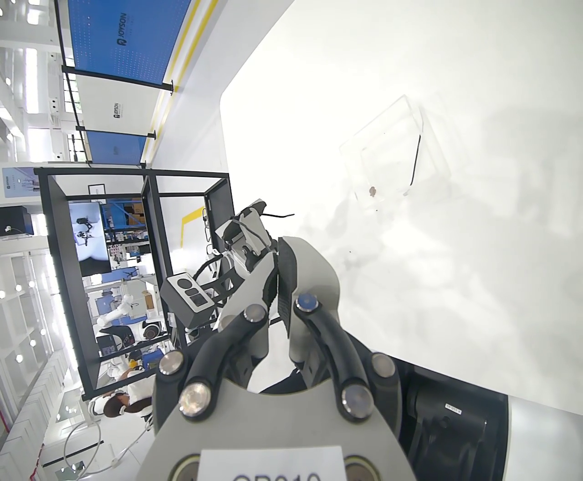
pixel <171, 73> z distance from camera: 8 feet.
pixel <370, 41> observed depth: 1 foot.
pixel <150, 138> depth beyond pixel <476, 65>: 11 feet.
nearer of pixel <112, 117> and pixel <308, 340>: Pixel <308, 340>.
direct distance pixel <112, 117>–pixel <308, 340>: 13 feet.
